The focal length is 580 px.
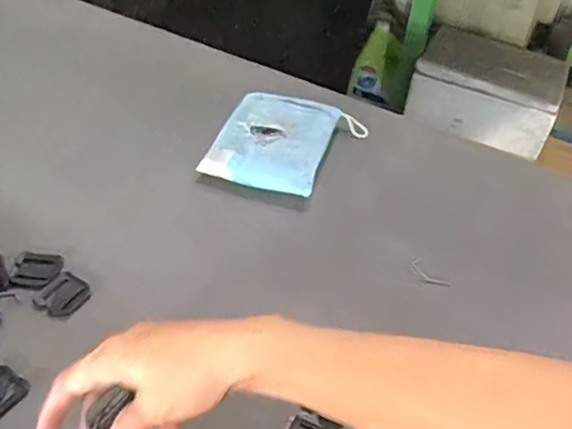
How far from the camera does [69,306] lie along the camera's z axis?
0.469 meters

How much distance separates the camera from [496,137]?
5.462 ft

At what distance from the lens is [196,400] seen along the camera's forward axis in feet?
1.027

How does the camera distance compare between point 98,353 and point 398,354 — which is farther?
point 98,353

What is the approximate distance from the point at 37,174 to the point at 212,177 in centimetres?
16.6

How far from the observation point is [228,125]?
2.045 ft

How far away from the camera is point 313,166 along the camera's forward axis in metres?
0.606

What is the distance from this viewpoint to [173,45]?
2.656ft

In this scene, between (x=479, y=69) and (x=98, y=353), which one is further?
(x=479, y=69)

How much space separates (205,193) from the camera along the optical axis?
0.587 meters

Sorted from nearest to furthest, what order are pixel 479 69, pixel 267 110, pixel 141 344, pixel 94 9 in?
pixel 141 344, pixel 267 110, pixel 94 9, pixel 479 69

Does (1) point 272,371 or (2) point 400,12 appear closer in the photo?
(1) point 272,371

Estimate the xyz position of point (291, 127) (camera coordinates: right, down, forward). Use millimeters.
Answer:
(6, -95, 637)

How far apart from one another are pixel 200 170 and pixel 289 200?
0.097m

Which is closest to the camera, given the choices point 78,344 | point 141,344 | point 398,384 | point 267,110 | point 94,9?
point 398,384

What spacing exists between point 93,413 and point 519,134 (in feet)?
5.003

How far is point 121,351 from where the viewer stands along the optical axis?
0.329 meters

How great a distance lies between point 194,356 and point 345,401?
84 mm

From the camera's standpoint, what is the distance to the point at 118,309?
0.485 meters

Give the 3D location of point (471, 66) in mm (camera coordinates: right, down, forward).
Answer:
(537, -429, 1681)

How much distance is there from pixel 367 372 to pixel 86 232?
12.43 inches

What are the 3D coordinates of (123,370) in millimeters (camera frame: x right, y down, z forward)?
(-91, 88, 326)

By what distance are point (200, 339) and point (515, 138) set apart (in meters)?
1.533
